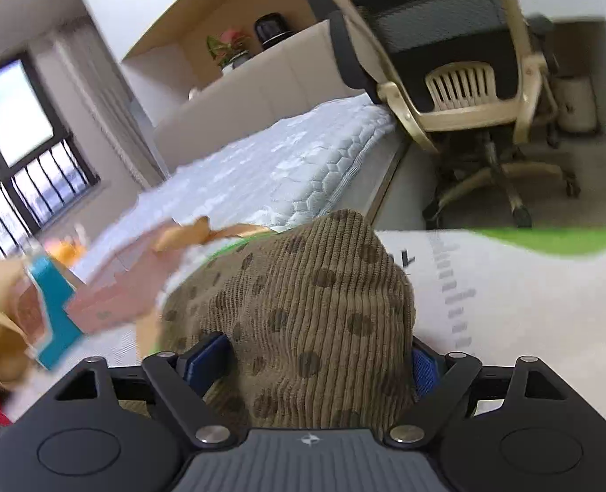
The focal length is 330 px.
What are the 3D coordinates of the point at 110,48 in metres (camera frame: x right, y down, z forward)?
(-1.233, -1.278, 1.548)

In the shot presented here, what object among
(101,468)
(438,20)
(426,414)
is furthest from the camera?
(438,20)

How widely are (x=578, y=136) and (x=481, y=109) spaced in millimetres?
959

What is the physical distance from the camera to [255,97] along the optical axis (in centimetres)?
135.1

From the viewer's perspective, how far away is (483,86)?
2.288 feet

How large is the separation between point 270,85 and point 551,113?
1.08 m

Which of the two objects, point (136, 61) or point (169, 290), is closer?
point (169, 290)

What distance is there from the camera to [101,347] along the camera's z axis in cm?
42.7

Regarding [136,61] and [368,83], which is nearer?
[368,83]

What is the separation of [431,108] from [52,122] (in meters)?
2.63

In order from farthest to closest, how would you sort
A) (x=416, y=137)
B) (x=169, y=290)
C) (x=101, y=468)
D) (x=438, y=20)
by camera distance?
(x=416, y=137) > (x=438, y=20) > (x=169, y=290) > (x=101, y=468)

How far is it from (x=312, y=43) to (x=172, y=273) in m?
1.06

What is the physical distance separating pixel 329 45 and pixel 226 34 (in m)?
0.64

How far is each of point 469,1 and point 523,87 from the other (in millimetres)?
256

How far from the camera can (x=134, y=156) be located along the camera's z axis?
2.32 meters

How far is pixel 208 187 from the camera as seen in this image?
3.069 feet

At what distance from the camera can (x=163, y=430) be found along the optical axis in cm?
5.5

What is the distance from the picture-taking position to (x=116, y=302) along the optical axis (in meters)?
0.44

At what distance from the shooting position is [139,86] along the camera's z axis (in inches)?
67.39

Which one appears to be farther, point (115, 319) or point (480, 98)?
point (480, 98)

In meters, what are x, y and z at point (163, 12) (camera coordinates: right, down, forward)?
(-0.739, -1.242, 1.297)

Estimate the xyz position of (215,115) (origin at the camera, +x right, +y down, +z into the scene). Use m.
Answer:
(-0.436, -0.650, 1.501)

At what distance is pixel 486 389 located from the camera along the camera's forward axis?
7.6cm
